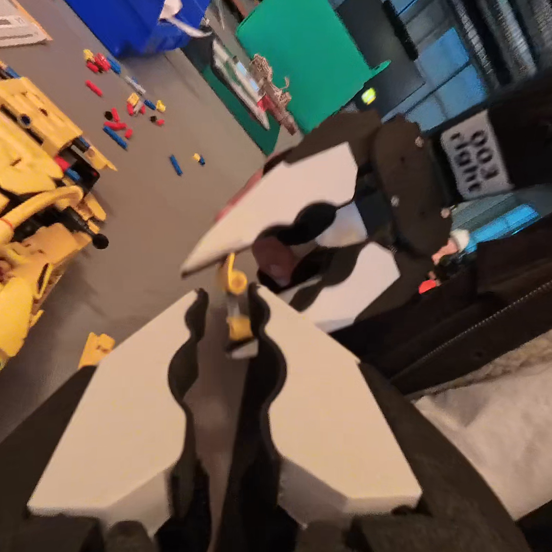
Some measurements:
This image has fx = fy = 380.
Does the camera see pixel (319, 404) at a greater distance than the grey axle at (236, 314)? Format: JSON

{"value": false}

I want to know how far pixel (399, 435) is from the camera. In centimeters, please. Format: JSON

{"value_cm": 8}

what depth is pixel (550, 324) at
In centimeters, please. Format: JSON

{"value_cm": 24}

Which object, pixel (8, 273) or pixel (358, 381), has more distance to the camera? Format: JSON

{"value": "pixel (8, 273)"}

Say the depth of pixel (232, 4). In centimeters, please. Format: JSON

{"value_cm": 252}

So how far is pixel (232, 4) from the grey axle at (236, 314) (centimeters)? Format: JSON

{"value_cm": 288}

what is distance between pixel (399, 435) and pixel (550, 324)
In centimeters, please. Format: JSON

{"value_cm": 21}

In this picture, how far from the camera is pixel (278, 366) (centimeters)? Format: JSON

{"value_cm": 10}

